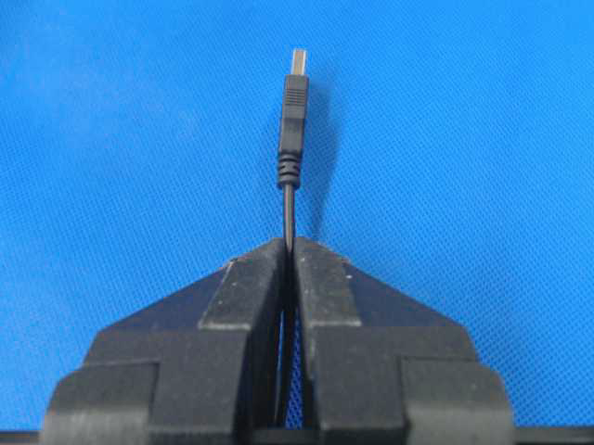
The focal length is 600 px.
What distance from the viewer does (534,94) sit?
0.193 m

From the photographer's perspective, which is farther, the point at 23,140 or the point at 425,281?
the point at 23,140

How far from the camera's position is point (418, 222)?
0.579ft

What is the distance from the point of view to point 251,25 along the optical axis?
20.9cm

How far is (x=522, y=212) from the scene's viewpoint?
6.95 inches

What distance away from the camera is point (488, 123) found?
0.190 m

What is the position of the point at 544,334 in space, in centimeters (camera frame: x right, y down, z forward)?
(6.7, 2.8, 16.1)

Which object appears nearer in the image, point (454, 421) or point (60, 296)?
point (454, 421)

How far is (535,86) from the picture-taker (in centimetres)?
19.4

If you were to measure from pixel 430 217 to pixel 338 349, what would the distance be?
0.108m

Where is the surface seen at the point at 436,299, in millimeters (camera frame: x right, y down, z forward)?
(39, 19, 166)

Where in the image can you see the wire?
[294, 139]

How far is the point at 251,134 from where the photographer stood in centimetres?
19.1

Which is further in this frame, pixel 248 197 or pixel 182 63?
pixel 182 63

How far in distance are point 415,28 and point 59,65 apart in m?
0.122

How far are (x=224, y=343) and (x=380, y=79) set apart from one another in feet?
0.465

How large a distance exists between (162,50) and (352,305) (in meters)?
0.144

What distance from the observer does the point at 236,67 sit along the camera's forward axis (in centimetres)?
20.2
